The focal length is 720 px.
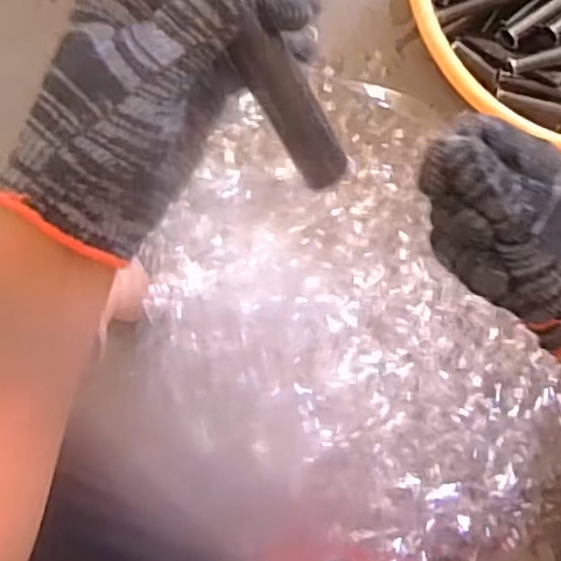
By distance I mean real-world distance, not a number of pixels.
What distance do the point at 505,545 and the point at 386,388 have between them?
224 mm

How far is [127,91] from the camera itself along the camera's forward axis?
25.5 cm

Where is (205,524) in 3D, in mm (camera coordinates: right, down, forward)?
(-68, 227, 721)

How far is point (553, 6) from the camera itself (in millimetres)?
725

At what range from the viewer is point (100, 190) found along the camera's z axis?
0.27 metres

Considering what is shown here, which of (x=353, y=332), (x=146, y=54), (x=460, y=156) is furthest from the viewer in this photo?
(x=353, y=332)

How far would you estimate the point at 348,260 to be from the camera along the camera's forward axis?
740mm

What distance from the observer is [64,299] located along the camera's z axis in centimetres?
29.5

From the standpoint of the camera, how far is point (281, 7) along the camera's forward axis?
0.28 m

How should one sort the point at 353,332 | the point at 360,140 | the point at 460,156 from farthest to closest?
the point at 360,140 → the point at 353,332 → the point at 460,156

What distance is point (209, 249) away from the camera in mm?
742

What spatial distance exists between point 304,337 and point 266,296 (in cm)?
5.4

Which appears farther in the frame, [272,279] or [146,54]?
[272,279]

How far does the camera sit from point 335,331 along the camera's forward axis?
71.0 centimetres

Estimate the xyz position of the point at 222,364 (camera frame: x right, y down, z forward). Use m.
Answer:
(-0.055, 0.080, 0.728)

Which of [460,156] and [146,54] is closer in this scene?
[146,54]

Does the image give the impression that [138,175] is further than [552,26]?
No

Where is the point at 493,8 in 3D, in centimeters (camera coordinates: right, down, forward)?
(23.5, -29.9, 75.5)

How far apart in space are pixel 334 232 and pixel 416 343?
140 mm

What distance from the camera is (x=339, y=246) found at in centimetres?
74.5

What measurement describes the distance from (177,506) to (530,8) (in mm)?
627

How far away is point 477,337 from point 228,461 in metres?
0.28

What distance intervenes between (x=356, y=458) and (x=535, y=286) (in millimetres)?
402
